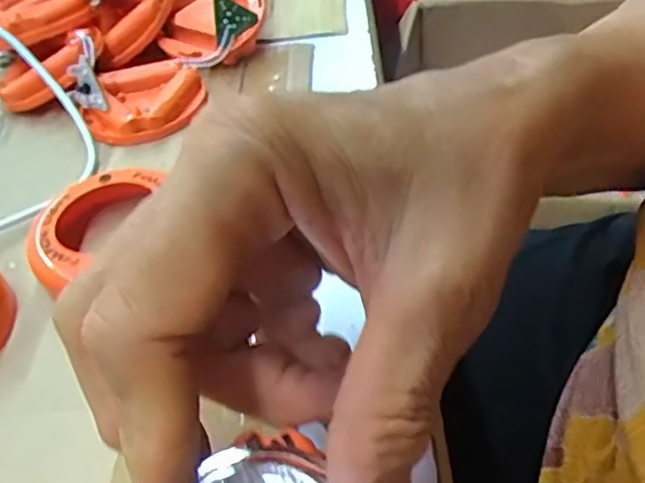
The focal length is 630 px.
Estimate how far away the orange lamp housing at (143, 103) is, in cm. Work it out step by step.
Opposite edges: (82, 115), (206, 88)
True span ≈ 6.5 cm
Apparent span = sqrt((206 - 82)^2 + (115 - 88)^2) = 127 px
Depth = focal length * true span / apparent span = 630 * 6.5 / 127 = 32.2 cm
